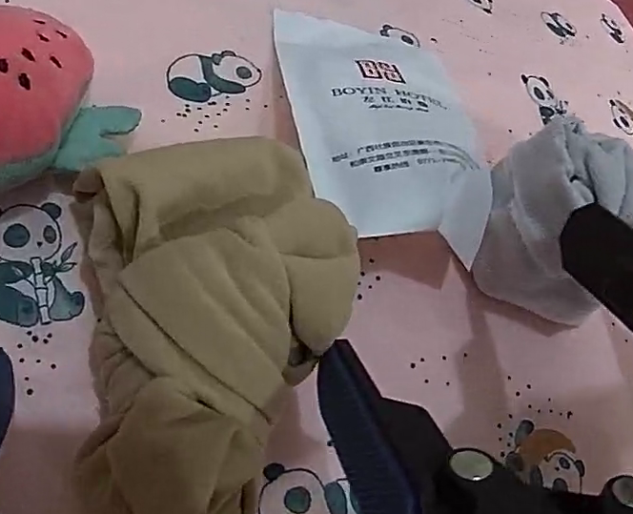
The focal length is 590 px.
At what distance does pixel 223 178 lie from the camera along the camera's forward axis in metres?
0.122

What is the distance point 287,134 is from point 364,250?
0.147ft

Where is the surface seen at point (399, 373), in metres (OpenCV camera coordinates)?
(0.024, 0.032, 0.161)

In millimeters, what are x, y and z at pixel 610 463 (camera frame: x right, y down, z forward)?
(106, 71, 177)

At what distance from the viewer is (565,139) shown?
0.155 meters

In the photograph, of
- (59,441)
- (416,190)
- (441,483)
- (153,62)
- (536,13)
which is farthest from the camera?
(536,13)

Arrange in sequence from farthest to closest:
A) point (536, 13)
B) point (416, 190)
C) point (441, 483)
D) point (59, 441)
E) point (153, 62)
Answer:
point (536, 13) > point (153, 62) > point (416, 190) > point (59, 441) > point (441, 483)

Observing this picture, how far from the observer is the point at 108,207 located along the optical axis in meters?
0.117

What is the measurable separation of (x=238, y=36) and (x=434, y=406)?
0.140 metres

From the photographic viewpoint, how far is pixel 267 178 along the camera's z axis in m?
0.126

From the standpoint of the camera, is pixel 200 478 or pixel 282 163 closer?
pixel 200 478

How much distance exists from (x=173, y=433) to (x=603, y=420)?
0.522ft

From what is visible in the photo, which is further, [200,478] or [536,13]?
[536,13]

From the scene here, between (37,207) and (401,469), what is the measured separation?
112 mm

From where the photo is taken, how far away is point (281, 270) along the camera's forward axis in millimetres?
112

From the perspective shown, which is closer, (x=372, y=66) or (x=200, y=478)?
(x=200, y=478)

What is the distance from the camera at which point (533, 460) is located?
0.166 metres

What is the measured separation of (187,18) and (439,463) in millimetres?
171

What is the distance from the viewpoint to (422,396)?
161 mm

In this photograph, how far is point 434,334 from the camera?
0.171 metres

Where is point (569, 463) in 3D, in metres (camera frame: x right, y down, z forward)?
(0.085, 0.067, 0.170)

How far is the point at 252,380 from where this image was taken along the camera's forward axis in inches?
4.18

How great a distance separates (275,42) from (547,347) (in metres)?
0.143
